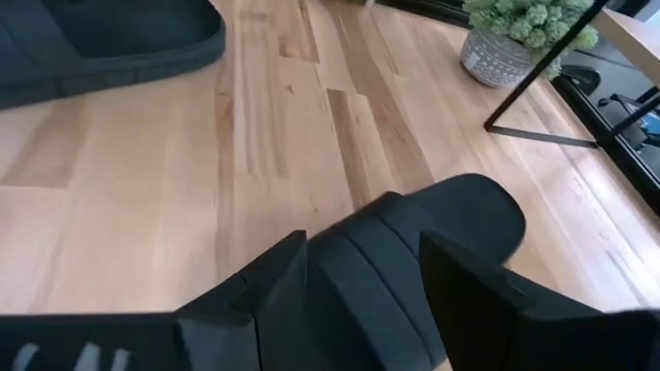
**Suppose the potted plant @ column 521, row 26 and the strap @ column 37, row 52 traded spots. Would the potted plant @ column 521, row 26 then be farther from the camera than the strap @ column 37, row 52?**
no

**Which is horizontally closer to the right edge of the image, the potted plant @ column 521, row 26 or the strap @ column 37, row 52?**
the potted plant

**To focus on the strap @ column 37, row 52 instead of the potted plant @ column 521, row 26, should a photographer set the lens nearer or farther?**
nearer

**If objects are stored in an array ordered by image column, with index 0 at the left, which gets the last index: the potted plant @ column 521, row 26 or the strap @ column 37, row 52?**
the potted plant

